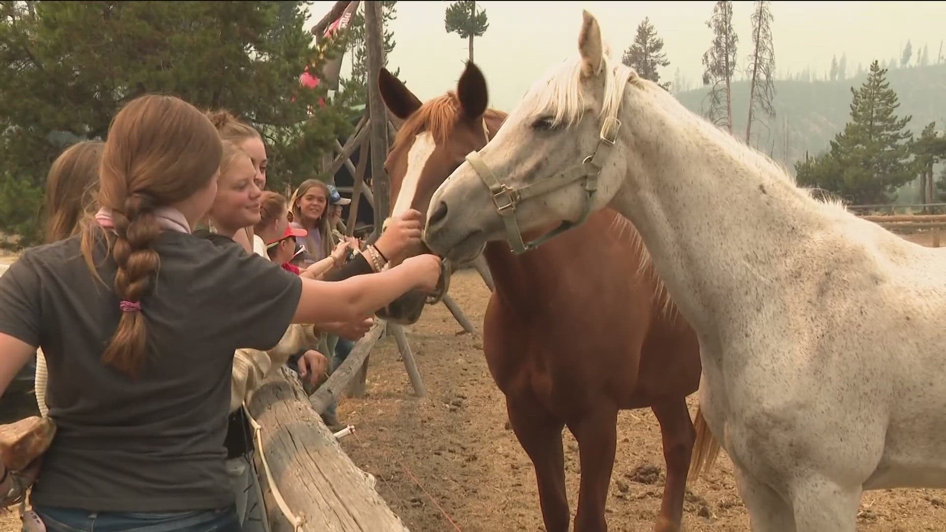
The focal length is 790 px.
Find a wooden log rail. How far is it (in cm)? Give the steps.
Position in the image: (310, 466)
Edge pixels: (257, 388), (355, 530)
Span in pixels = √((355 − 257)² + (530 − 388)²) = 173 px
True span ≈ 38.8 cm
Depth = focal length × true span ÷ span in pixels = 790 × 38.8 ÷ 173 = 177.2 cm
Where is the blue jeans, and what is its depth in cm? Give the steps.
Position in the image: (139, 519)
Edge pixels: (33, 510), (237, 521)
Span in pixels = √((237 − 33)² + (521 − 510)²) = 204 px
True span ≈ 35.6 cm
Depth = focal length × true span ÷ span in pixels = 790 × 35.6 ÷ 204 = 137.9 cm
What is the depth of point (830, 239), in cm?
182.2
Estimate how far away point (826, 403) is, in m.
1.710
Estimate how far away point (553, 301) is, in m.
2.407
